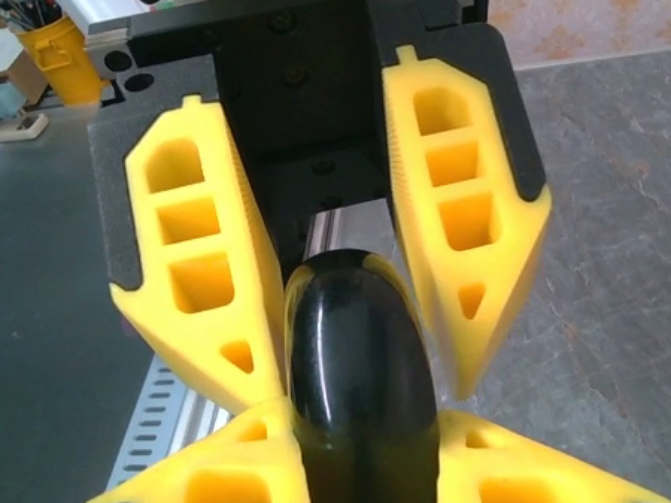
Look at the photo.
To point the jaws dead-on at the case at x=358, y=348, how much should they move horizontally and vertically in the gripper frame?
The alignment correction needed for the case at x=358, y=348 in the gripper's own frame is 0.3 cm left and 2.4 cm up.
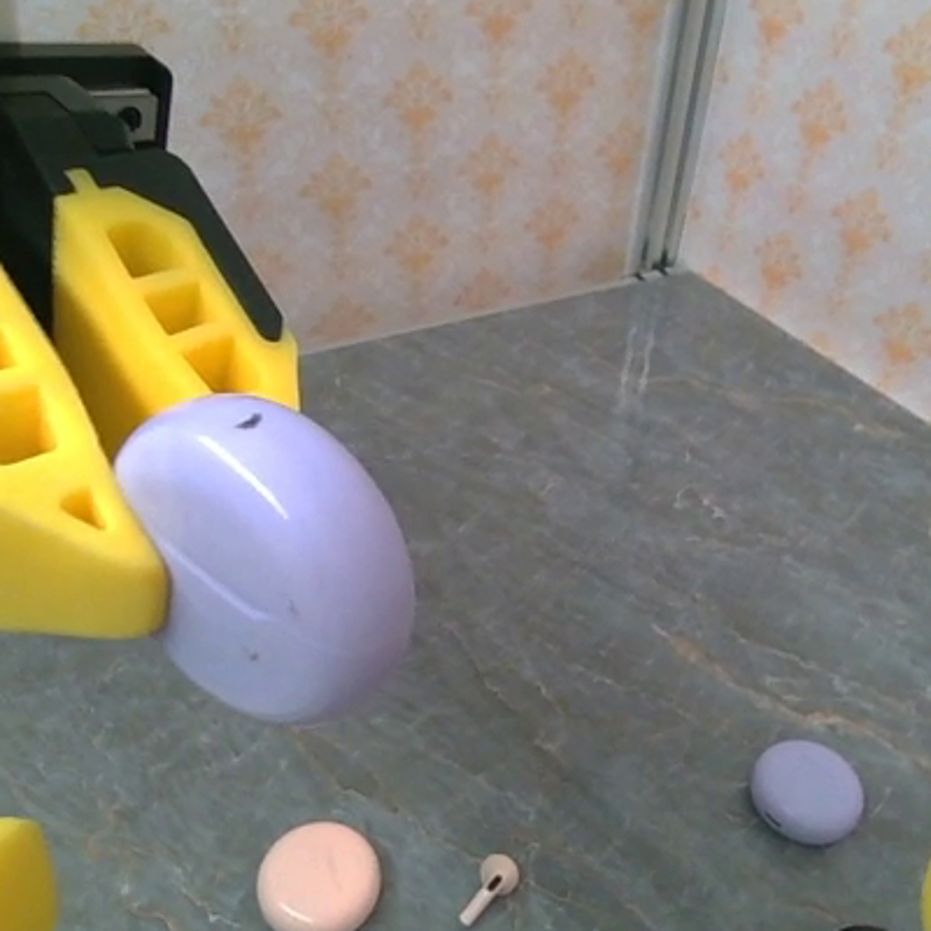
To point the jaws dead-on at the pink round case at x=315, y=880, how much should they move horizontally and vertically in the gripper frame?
The alignment correction needed for the pink round case at x=315, y=880 in the gripper's own frame is 7.0 cm left and 21.6 cm down.
